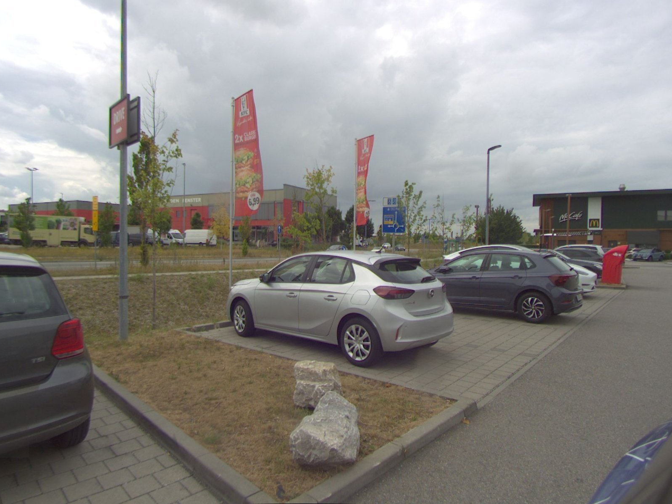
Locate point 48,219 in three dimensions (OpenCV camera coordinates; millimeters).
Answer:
(-29933, -3295, 41230)

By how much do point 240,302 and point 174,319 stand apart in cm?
747

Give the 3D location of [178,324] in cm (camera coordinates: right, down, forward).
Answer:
(-514, 228, 1322)

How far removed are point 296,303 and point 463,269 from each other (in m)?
4.96

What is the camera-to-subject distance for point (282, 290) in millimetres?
6340

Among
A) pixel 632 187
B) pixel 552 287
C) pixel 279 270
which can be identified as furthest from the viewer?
pixel 632 187

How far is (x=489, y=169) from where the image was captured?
1979 cm

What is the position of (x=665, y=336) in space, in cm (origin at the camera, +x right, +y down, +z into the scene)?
(542, 135, 737)

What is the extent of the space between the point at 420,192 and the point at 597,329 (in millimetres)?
15106

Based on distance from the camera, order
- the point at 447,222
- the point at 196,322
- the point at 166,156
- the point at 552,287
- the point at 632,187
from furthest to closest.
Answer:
the point at 632,187, the point at 447,222, the point at 196,322, the point at 166,156, the point at 552,287

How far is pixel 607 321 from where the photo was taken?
876cm

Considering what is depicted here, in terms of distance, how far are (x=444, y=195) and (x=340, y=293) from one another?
79.5 ft

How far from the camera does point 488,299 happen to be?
934 centimetres

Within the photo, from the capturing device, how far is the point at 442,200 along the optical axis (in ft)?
93.4

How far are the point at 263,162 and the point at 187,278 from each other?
5.49 metres

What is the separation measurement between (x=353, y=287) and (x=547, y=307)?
5072 millimetres

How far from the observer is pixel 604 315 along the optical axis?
9.44m

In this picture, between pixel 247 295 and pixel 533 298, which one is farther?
pixel 533 298

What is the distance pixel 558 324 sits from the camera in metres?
8.54

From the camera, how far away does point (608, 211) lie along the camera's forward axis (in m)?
65.0

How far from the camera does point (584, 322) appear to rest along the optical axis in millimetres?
8647

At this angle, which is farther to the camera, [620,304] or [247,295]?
[620,304]
